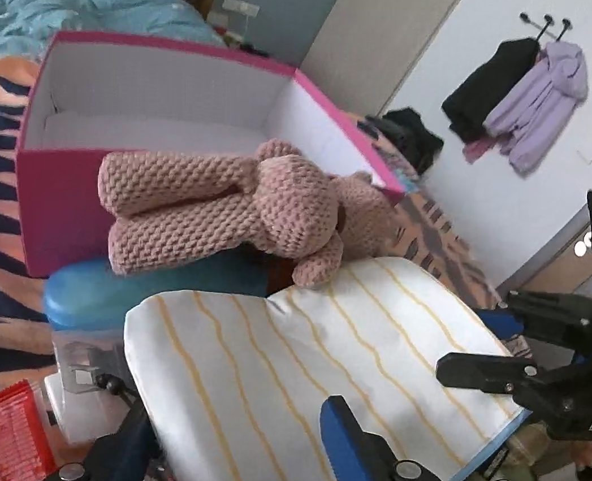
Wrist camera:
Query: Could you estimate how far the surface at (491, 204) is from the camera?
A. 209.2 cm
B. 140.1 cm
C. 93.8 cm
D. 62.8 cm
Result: B.
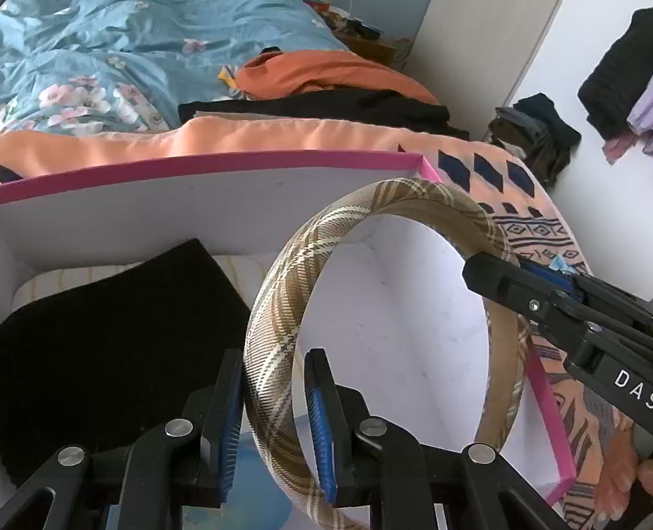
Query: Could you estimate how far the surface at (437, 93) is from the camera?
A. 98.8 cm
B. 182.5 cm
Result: B.
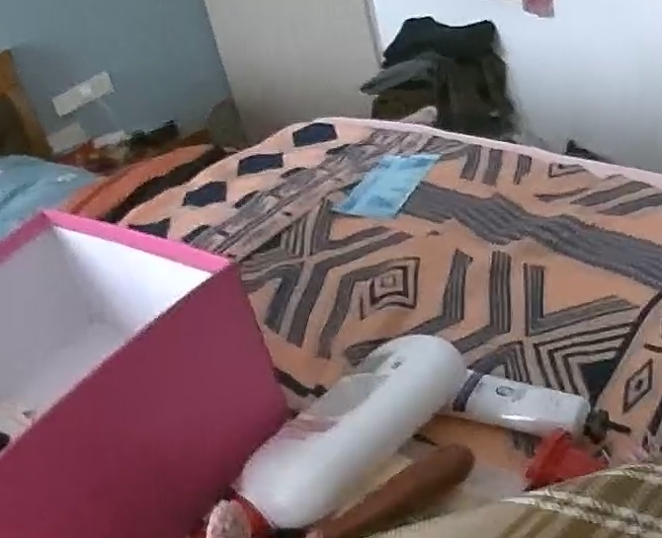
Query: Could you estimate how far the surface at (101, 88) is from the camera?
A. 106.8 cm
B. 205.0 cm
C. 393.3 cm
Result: B.
